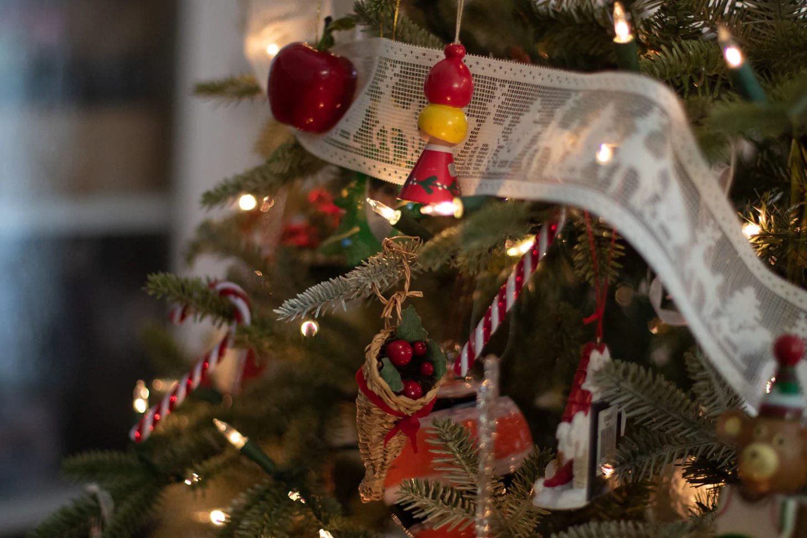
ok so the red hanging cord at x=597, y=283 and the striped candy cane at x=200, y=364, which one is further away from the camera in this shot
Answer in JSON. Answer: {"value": "striped candy cane"}
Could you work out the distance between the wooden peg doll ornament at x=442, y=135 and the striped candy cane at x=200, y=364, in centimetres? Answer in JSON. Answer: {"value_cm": 21.9}
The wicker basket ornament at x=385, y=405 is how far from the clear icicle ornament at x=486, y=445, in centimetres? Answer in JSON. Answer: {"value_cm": 4.9}
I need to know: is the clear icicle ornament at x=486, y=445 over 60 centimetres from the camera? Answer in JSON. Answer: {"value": false}
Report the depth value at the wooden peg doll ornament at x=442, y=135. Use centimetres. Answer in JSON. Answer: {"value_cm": 40.7}
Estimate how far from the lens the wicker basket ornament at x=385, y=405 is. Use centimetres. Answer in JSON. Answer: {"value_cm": 40.8}
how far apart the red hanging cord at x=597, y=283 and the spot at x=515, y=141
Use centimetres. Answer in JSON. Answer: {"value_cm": 7.4}
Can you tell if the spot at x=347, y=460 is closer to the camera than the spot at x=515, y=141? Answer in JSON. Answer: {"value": false}
